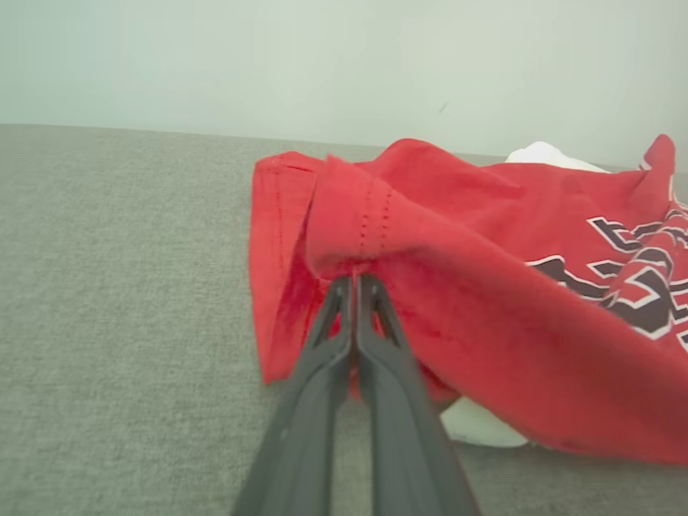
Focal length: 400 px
What's the range from the camera to pixel (x=453, y=208)? 25 cm
What's the range from the camera to pixel (x=205, y=428)? 14 cm
What's the range from the camera to pixel (x=43, y=21)? 43 cm
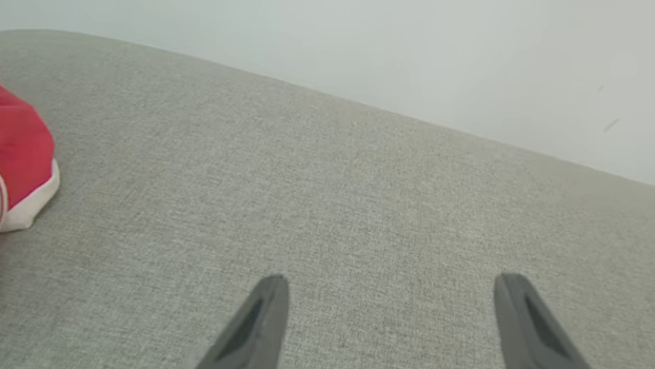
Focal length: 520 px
What's the range from the camera to pixel (x=117, y=21)? 65 cm
What's the range from the camera to pixel (x=191, y=144)? 32 cm
What's the range from the camera to pixel (x=377, y=343)? 21 cm
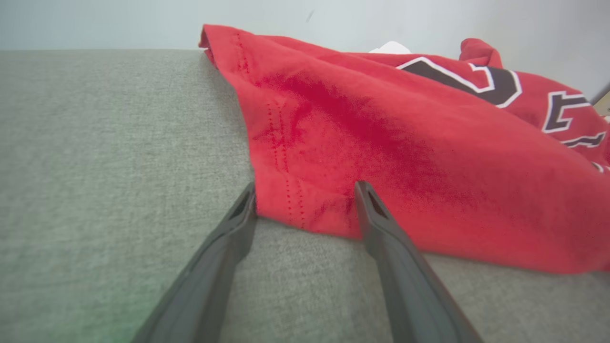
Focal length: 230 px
What's the range from the camera to pixel (x=423, y=37)? 46 cm
What's the range from the camera to pixel (x=174, y=28)? 33 cm
What's the range from the camera to pixel (x=254, y=24)? 36 cm
